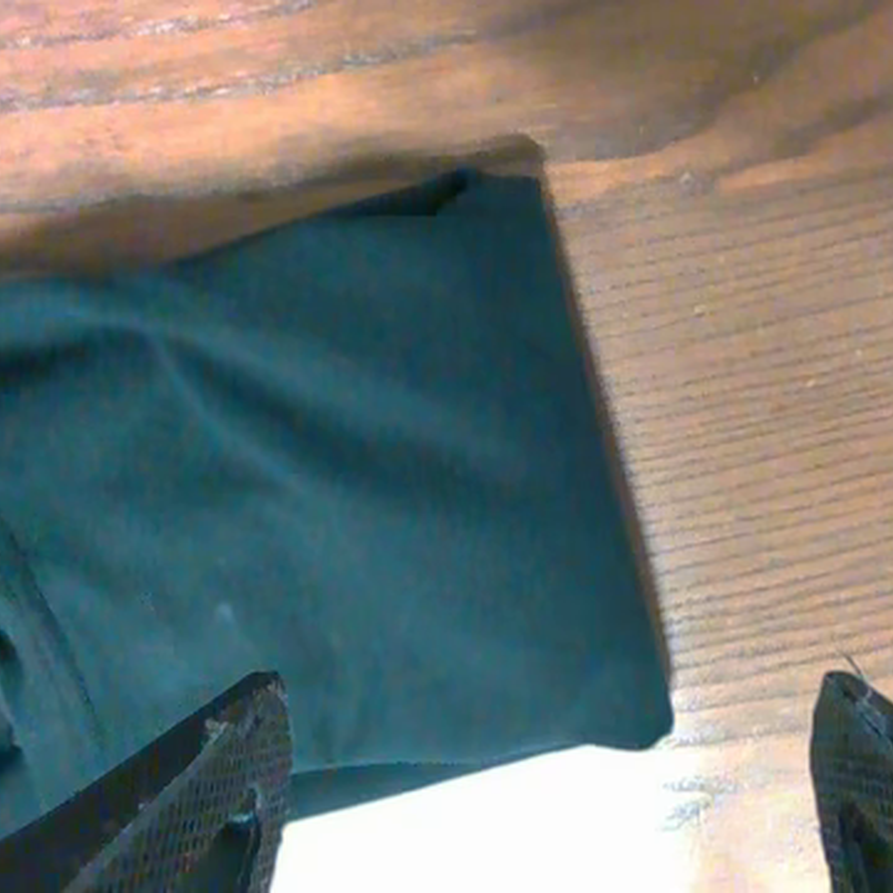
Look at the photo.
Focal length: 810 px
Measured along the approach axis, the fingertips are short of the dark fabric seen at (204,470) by 4.9 inches.
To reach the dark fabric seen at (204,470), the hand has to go left.
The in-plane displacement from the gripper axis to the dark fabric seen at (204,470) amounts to 3.7 inches left and 1.0 inches down.
